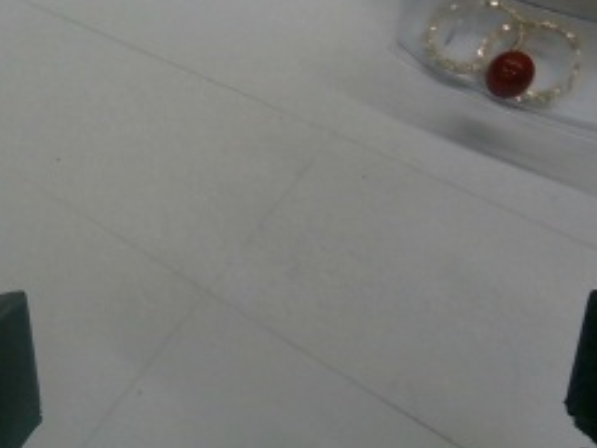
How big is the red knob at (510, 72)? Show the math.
True span ≈ 1.7 cm
Edges: (510, 50), (510, 97)
Apparent span = 97 - 50 = 47 px
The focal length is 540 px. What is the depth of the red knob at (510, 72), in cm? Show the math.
Depth = focal length × true span / apparent span = 540 × 1.7 / 47 = 19.5 cm
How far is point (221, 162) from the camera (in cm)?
23.6
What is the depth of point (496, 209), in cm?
21.1
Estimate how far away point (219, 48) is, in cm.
27.1
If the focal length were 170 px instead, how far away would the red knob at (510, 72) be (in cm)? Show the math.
Depth = focal length × true span / apparent span = 170 × 1.7 / 47 = 6.1 cm
